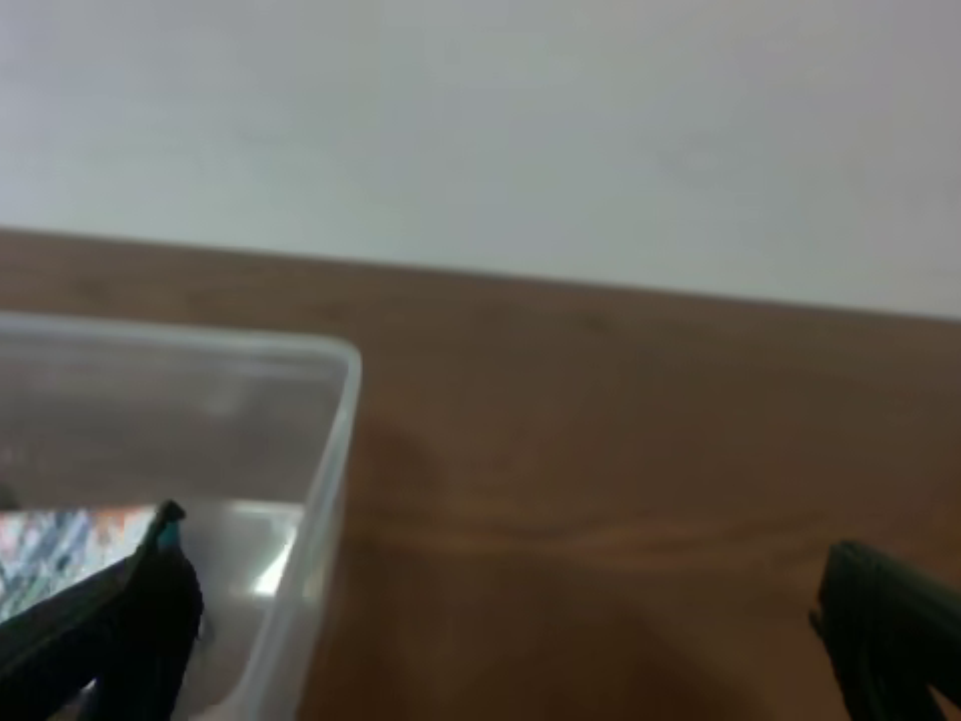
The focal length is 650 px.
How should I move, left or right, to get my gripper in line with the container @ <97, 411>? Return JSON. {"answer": "left"}
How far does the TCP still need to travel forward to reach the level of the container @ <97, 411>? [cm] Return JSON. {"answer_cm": 19.7}
